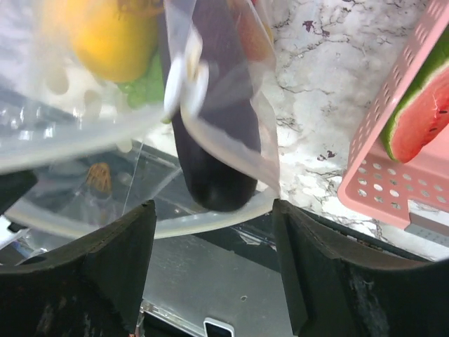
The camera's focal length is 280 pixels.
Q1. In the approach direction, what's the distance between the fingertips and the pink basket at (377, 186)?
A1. 0.069 m

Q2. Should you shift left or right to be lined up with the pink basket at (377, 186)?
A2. right

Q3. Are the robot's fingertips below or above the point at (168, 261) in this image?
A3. above

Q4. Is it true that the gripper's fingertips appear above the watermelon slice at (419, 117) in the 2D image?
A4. no

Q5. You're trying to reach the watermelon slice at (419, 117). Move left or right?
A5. right

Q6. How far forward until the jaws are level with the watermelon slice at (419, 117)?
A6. 0.096 m

